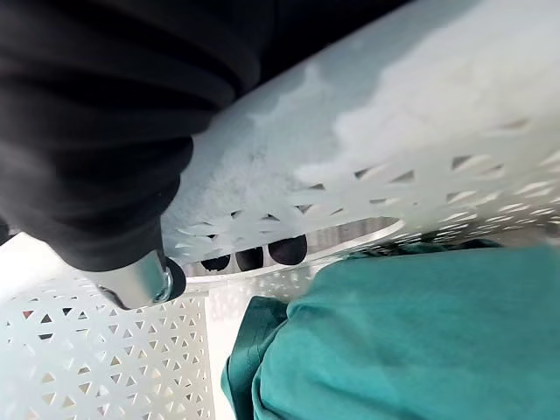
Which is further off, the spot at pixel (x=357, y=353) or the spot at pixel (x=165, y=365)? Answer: the spot at pixel (x=165, y=365)
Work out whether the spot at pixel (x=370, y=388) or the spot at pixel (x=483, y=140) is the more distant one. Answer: the spot at pixel (x=370, y=388)
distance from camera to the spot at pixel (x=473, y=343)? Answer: about 11.6cm
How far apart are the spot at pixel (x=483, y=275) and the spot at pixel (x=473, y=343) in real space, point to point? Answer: about 3.3cm
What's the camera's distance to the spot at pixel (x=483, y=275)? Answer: about 12.7cm
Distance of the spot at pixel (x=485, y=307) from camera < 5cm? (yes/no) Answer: no
